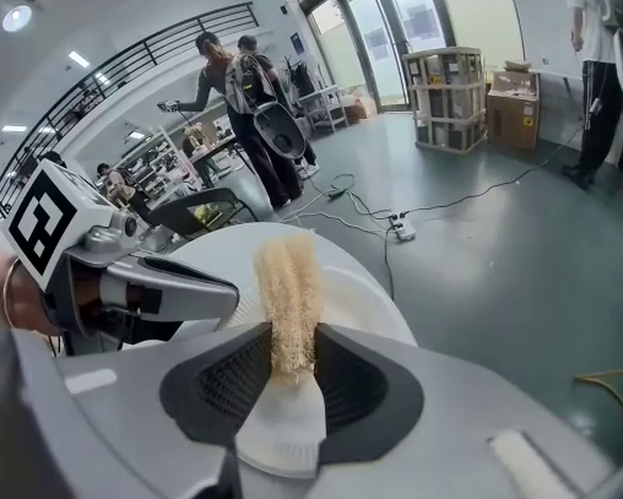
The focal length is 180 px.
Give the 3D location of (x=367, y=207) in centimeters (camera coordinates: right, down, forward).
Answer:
(39.1, -28.5, 124.5)

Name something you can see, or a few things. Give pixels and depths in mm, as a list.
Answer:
- fuzzy tan scrubber (290, 289): 107 mm

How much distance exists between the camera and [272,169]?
4.675 feet

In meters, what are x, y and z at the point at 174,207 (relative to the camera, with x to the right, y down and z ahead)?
(-0.692, -0.203, 0.778)

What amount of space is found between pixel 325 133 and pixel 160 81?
3.436 metres

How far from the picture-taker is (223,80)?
2.815 feet

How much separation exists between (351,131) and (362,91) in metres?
1.073

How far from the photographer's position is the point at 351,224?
3.872ft

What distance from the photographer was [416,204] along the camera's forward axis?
1.116 meters

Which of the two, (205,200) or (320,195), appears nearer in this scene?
(205,200)

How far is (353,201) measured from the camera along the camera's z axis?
4.386 feet

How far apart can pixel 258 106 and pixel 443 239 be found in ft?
4.652

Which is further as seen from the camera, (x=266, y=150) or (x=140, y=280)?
(x=266, y=150)

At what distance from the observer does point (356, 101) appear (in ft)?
8.722

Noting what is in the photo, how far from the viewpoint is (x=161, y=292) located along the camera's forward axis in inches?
4.12

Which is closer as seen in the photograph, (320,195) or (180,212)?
(180,212)

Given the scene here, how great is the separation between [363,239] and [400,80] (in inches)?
123.89

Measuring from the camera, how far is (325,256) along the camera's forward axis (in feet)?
0.636
